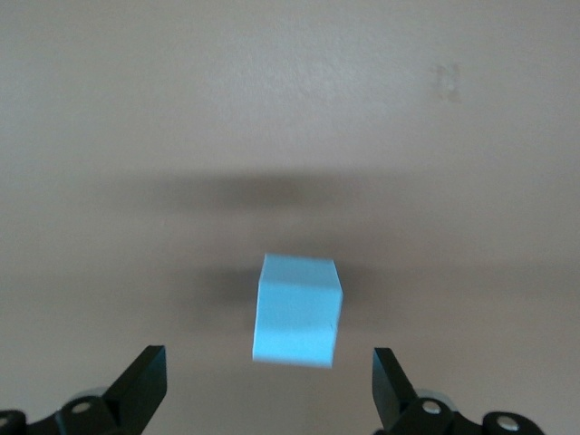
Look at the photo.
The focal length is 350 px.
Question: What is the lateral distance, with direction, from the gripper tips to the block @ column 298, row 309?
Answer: right 0.6 in

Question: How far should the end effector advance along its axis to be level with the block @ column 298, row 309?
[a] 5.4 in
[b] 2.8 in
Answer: b

